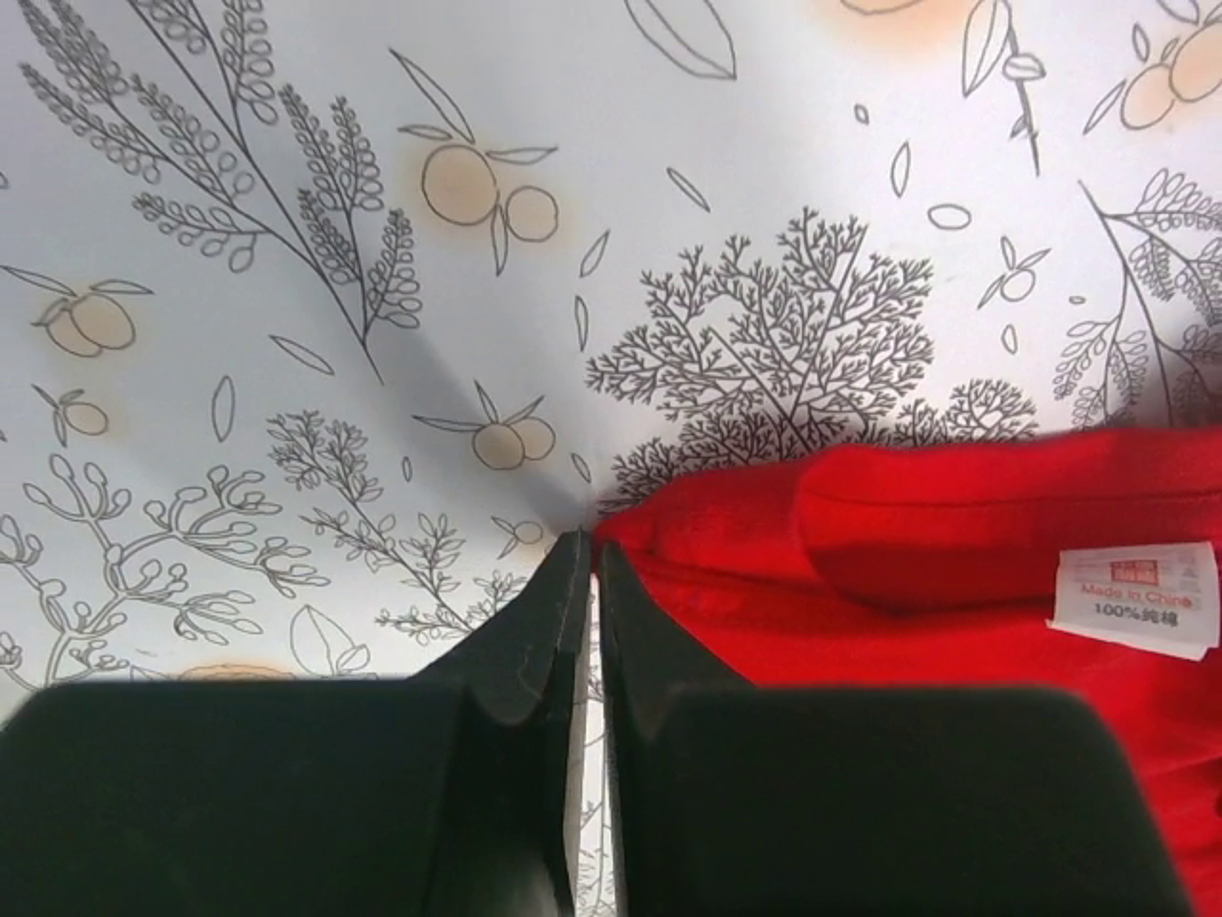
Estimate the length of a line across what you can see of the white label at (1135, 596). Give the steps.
Actual span ~ 1.9 cm
Opposite edges: (1135, 547), (1135, 648)
Span in pixels = 648 - 547 = 101 px
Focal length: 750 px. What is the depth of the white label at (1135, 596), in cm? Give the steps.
Distance from the camera = focal length * actual span / span in pixels = 750 * 1.9 / 101 = 14.1 cm
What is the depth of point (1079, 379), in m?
0.139
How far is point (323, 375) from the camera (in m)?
0.125
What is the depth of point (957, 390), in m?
0.138
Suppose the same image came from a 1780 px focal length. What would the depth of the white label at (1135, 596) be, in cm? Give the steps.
Distance from the camera = focal length * actual span / span in pixels = 1780 * 1.9 / 101 = 33.5 cm
